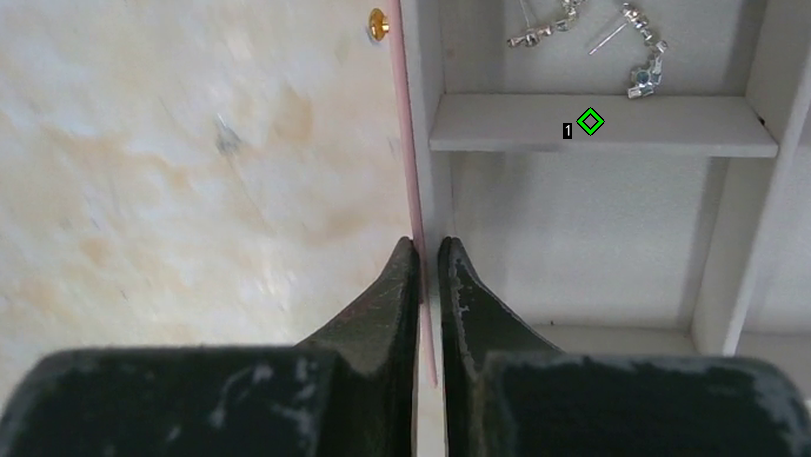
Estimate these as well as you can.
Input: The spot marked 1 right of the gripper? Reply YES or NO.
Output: YES.
